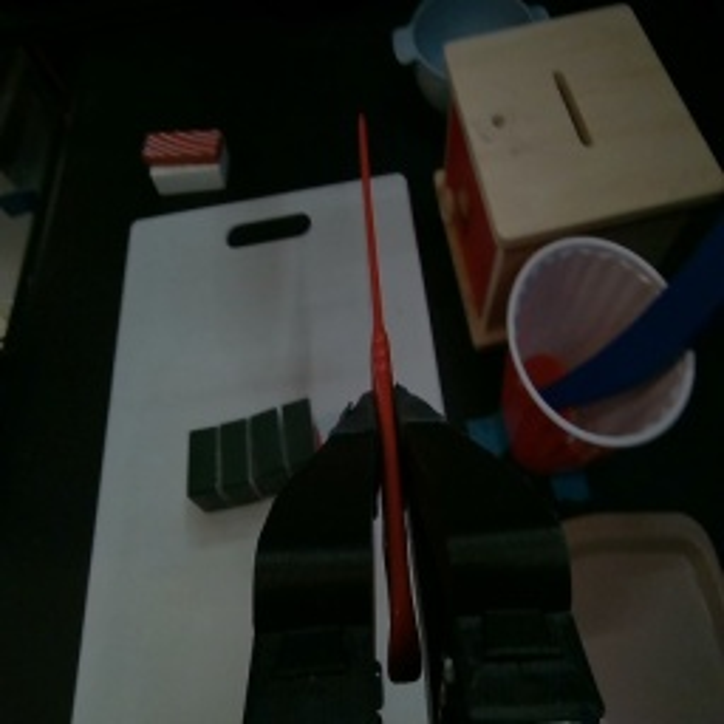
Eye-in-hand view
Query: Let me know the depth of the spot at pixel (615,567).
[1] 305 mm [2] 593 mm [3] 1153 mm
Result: [1] 305 mm
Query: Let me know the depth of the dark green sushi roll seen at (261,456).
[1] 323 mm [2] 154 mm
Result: [1] 323 mm
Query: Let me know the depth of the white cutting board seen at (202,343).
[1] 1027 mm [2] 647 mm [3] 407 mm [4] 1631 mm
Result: [3] 407 mm
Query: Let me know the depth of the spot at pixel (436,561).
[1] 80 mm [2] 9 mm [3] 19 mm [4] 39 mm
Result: [1] 80 mm
